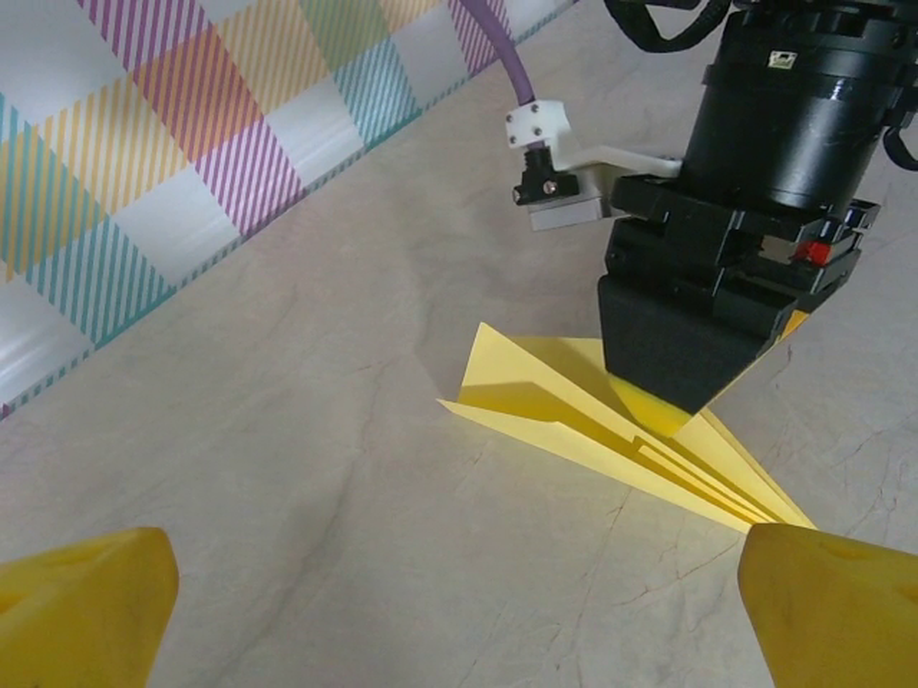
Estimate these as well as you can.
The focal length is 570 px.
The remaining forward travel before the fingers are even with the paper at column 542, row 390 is seventeen centimetres.
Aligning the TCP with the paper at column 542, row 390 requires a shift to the right.
